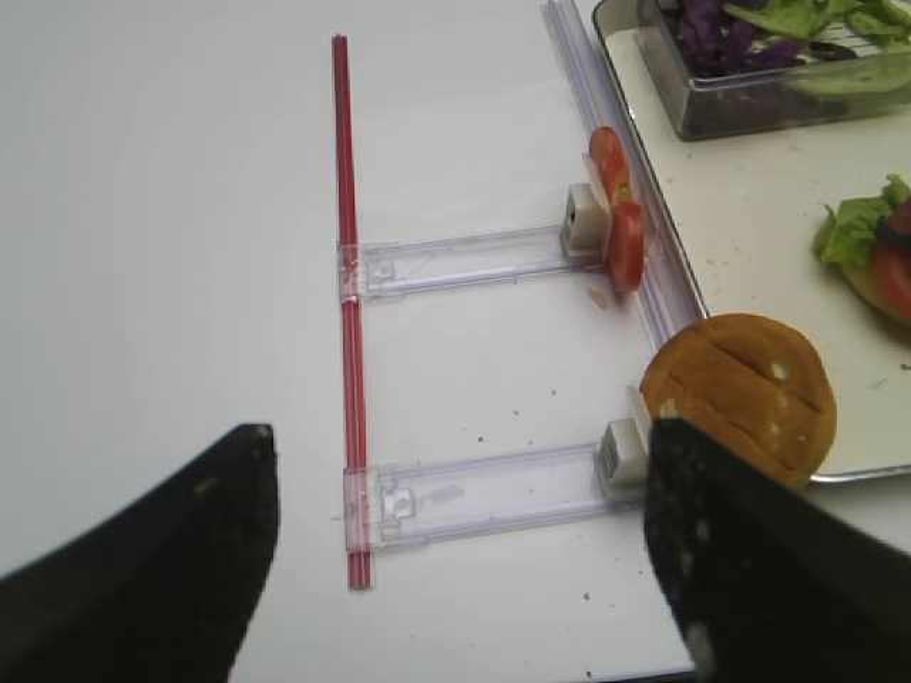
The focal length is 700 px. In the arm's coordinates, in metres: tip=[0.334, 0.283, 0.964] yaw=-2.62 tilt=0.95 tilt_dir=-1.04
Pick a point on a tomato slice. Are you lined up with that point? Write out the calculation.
Tomato slice: at (628, 235)
Going straight down, the gripper lands at: (466, 646)
Offset right in the image ≈ 0.082 m
Offset up in the image ≈ 0.175 m
Image right, in the arm's axes = (cos(yaw), sin(yaw)) = (cos(-2.62), sin(-2.62)) = (-0.867, -0.498)
Image up, in the arm's axes = (-sin(yaw), cos(yaw)) = (0.498, -0.867)
Move = offset right · image right + offset up · image up = 0.082 · (-0.867, -0.498) + 0.175 · (0.498, -0.867) = (0.016, -0.193) m
Goal = tip + move = (0.334, 0.283) + (0.016, -0.193) = (0.350, 0.090) m
Length of the move = √(0.016² + (-0.193)²) = 0.194 m
Lined up (within 0.02 m)? 0.194 ≥ 0.02, so no
